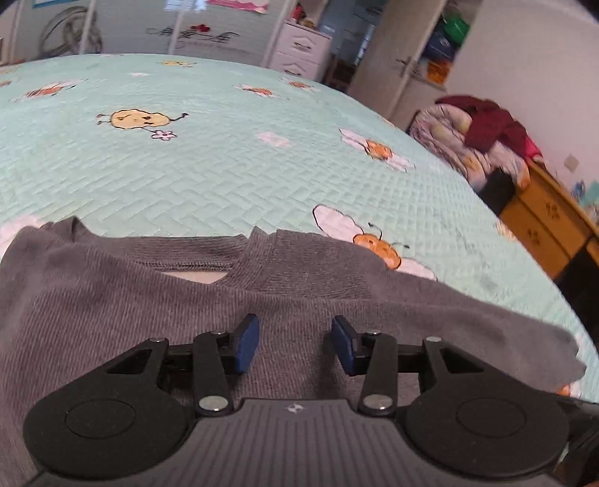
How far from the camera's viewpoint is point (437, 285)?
0.810 feet

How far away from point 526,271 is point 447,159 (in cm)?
89.7

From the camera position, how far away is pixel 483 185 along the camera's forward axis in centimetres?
99.7

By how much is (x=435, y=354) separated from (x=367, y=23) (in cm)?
455.3

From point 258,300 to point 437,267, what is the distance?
0.22m

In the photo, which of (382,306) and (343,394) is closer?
(343,394)

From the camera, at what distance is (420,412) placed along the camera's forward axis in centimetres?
5.4

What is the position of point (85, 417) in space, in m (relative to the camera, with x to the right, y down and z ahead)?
(-0.053, 0.041, 0.045)

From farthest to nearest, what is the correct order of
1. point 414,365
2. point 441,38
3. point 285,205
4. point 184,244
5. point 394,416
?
point 441,38 > point 285,205 > point 184,244 > point 414,365 > point 394,416

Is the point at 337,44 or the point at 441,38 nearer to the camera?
the point at 441,38

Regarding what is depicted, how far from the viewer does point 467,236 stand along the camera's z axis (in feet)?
1.29

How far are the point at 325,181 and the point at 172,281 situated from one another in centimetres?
24.2

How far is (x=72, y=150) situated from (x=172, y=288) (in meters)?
0.23

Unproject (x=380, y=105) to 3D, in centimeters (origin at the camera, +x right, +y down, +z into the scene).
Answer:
(73.6, -131.6, 214.1)

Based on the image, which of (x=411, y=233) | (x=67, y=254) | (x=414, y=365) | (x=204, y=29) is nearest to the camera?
(x=414, y=365)

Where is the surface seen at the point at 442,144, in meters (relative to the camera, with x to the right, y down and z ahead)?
(0.717, -0.544, 1.162)

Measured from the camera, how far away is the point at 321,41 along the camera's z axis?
159.2cm

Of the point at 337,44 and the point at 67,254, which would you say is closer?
the point at 67,254

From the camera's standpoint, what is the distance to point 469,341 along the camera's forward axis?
7.76 inches

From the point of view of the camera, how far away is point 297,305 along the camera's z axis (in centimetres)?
16.8

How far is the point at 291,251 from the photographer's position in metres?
0.20

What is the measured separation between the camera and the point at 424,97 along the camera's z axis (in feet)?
6.05

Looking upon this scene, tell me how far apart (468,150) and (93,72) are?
4.725 ft
